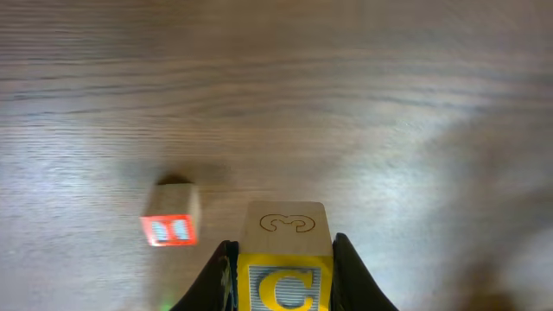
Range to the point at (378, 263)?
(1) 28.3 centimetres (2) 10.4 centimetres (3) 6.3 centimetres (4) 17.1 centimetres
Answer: 1
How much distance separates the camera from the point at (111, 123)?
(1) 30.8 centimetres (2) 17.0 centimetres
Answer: 2
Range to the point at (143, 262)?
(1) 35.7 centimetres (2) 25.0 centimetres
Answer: 2
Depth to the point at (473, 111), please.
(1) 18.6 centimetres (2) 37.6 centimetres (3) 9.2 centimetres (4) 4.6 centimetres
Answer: 1
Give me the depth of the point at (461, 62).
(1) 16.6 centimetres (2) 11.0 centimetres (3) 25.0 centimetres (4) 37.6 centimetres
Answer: 1
